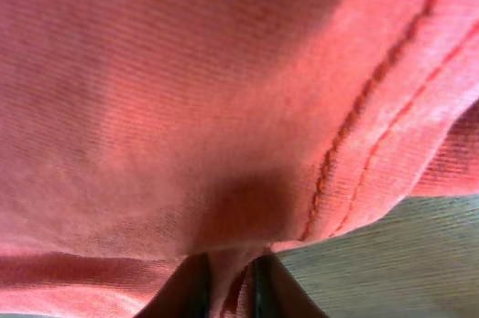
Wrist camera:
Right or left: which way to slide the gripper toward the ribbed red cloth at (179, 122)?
Left.
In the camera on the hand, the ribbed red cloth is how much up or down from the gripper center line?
Up: 5.0 cm.
